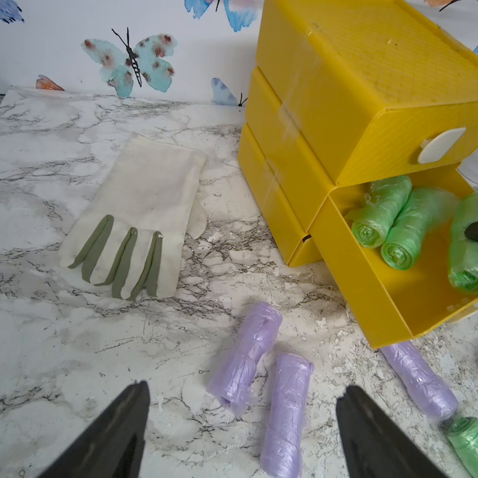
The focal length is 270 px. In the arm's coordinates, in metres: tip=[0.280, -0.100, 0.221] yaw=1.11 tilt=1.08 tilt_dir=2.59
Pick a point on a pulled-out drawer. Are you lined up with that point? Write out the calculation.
Pulled-out drawer: pixel (359, 289)
Going straight down, the gripper lands at: (203, 426)
Gap right in the picture ≈ 0.134 m
Gap up in the picture ≈ 0.100 m
Picture right, in the arm's axes = (cos(yaw), sin(yaw)) = (cos(1.11), sin(1.11)) = (0.445, 0.896)
Picture up, in the arm's axes = (-sin(yaw), cos(yaw)) = (-0.896, 0.445)
Move = gap right * picture right + gap up * picture up = 0.134 * (0.445, 0.896) + 0.100 * (-0.896, 0.445) = (-0.030, 0.165) m
New position = tip + move = (0.280, -0.100) + (-0.030, 0.165) = (0.250, 0.065) m
Distance to move = sqrt((-0.030)^2 + 0.165^2) = 0.168 m
Lined up (within 0.02 m)? 0.168 >= 0.02, so no
